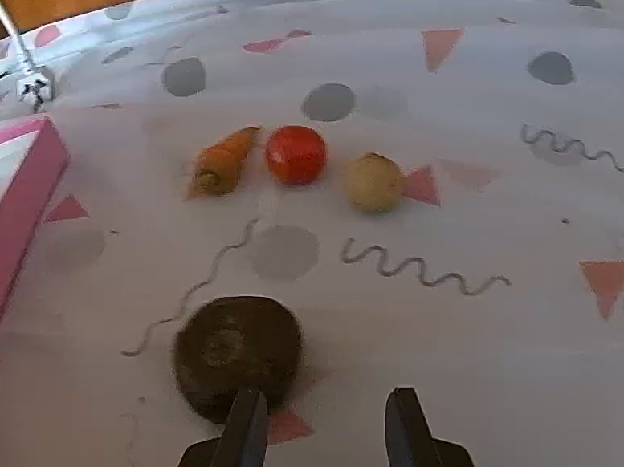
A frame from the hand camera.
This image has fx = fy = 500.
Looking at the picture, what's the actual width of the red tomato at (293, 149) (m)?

I'd put it at 0.028 m.

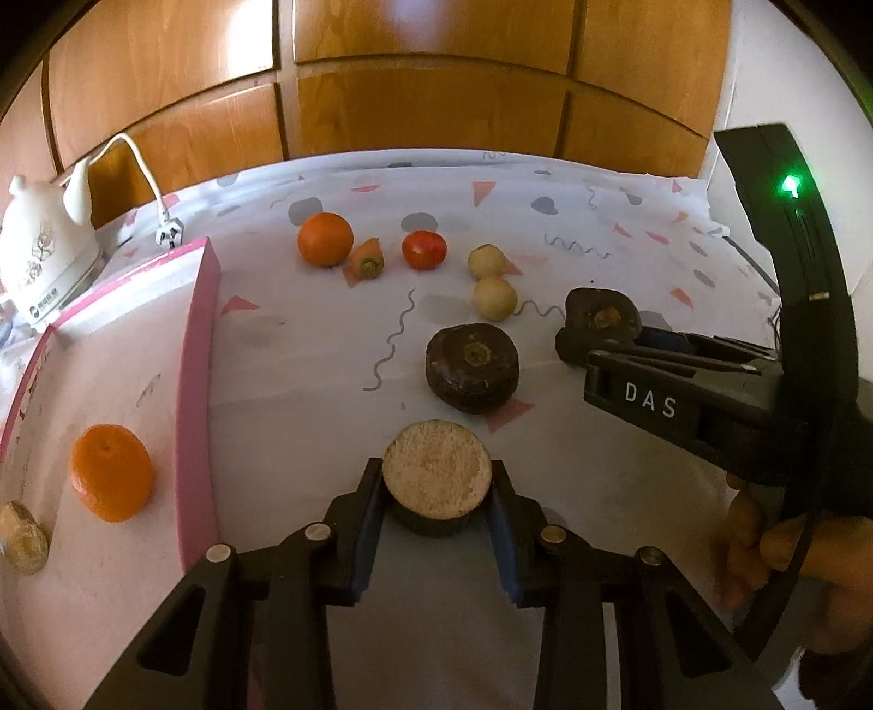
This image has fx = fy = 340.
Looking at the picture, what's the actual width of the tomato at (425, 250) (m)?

I'd put it at 0.030 m.

